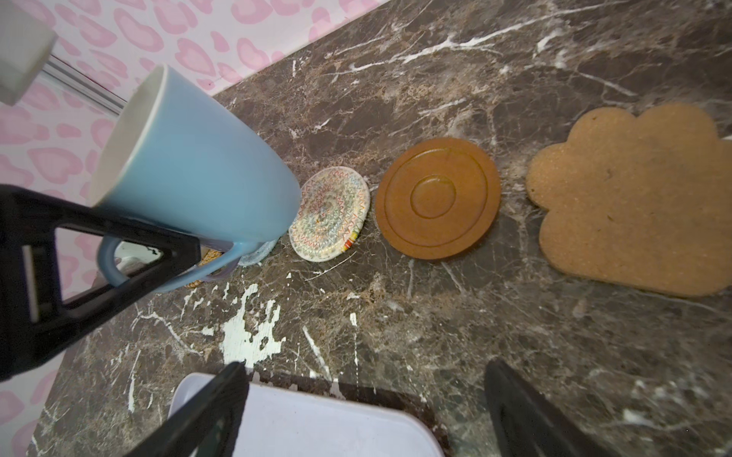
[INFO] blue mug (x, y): (197, 166)
